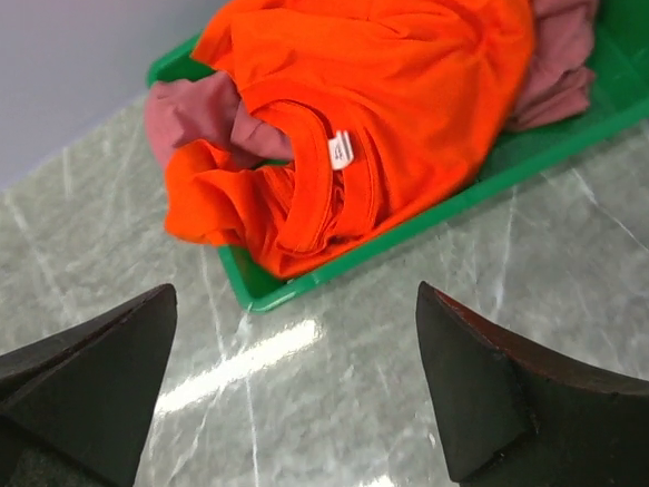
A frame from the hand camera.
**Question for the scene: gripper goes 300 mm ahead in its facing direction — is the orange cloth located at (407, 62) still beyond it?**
No.

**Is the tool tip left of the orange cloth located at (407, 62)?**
Yes.

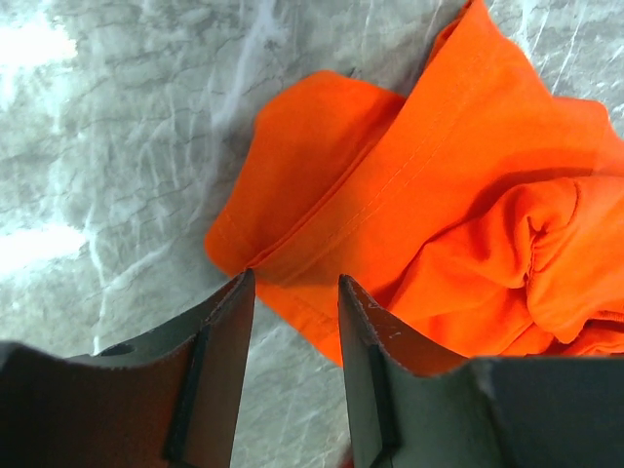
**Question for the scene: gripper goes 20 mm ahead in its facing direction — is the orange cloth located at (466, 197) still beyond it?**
Yes.

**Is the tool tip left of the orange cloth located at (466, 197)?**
Yes.

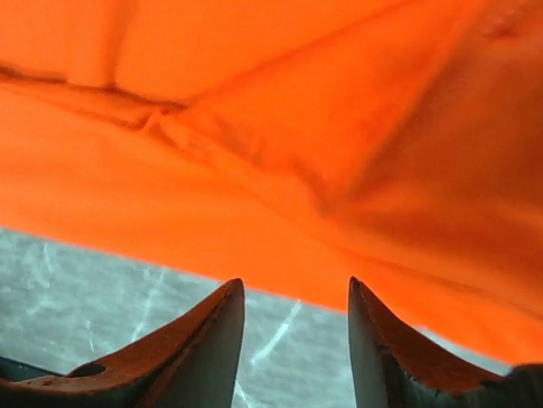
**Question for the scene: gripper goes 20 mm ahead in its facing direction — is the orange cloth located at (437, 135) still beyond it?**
Yes.

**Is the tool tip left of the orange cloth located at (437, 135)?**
Yes.

